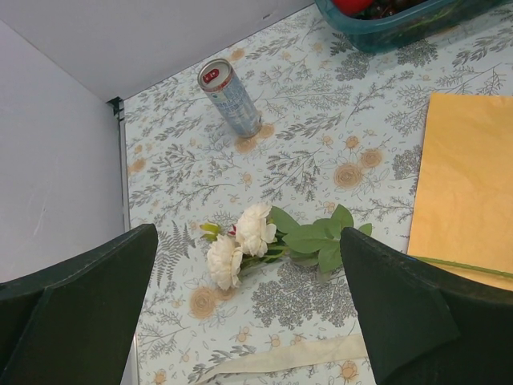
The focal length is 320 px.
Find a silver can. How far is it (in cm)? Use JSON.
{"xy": [230, 98], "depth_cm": 44.8}
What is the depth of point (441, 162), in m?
0.41
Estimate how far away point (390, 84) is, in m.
0.48
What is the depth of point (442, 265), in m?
0.36
